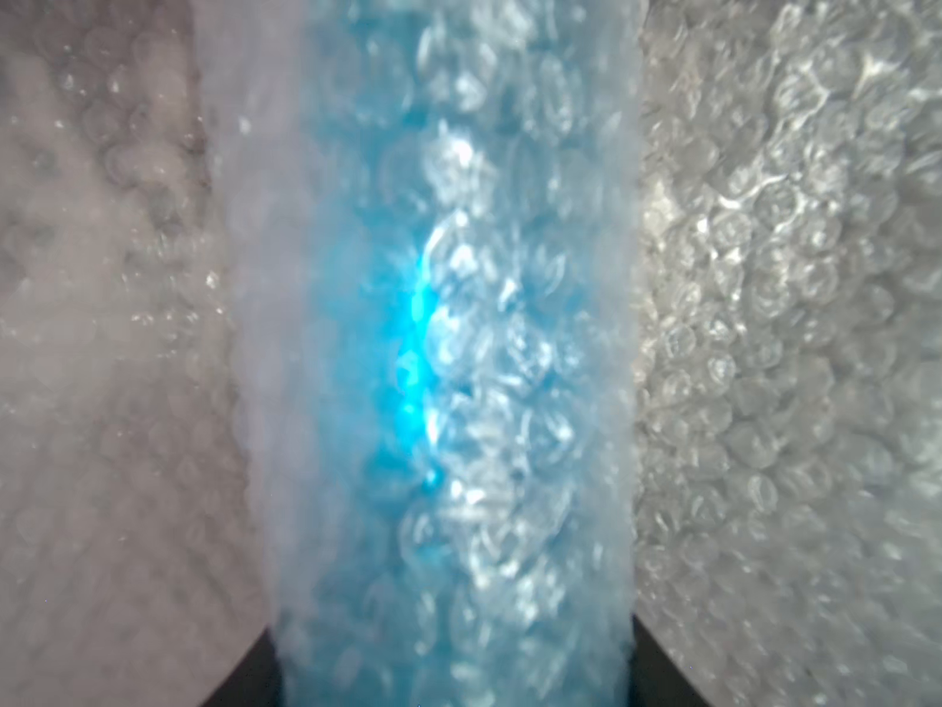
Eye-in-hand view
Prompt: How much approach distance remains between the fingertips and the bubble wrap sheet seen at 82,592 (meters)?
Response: Roughly 0.020 m.

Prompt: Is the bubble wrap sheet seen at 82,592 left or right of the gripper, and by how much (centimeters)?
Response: Best guess: 12.2 cm to the left.

